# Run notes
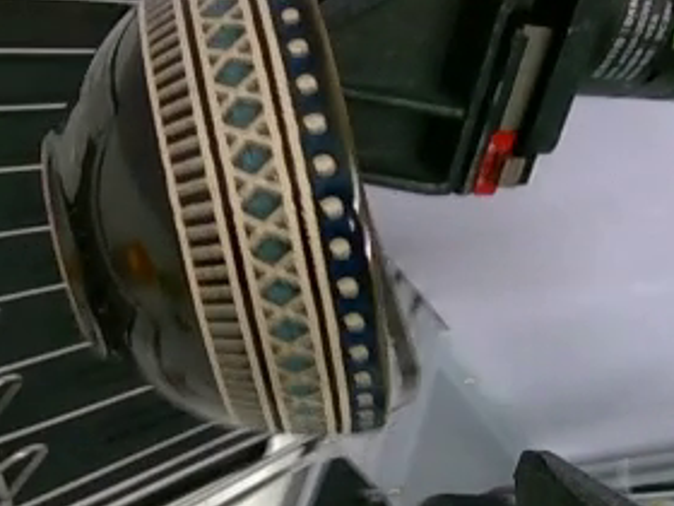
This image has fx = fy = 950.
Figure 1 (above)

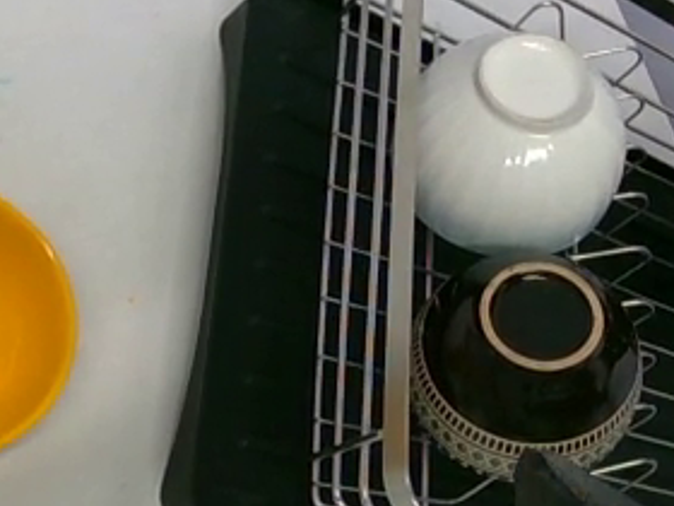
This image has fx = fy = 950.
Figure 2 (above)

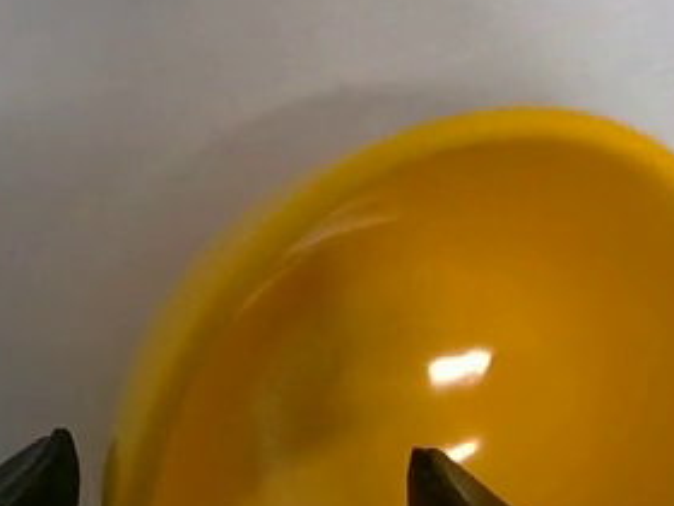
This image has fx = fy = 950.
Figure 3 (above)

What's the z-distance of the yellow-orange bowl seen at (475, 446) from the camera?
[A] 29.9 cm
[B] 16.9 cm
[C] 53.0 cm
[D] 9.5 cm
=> [B]
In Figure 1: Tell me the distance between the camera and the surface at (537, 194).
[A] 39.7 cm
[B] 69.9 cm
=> [B]
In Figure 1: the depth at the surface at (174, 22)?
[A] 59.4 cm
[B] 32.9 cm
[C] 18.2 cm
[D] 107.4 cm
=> [C]
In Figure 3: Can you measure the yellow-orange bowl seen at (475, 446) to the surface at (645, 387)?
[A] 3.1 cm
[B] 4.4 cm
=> [A]
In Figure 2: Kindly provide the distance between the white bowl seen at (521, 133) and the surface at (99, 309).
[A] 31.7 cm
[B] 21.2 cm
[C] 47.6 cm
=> [B]
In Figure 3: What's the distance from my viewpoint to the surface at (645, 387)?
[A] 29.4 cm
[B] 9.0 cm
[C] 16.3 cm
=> [C]
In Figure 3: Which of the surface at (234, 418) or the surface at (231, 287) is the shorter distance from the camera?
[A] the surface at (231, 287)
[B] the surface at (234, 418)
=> [A]
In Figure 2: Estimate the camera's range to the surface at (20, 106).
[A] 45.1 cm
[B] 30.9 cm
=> [A]
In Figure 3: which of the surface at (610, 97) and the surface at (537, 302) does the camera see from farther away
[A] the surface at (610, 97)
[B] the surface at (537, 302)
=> [A]
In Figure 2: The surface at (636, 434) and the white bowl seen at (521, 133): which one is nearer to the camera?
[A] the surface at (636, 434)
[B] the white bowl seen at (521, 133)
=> [B]
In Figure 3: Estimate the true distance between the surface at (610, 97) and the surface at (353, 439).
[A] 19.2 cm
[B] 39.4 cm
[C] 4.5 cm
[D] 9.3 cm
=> [D]
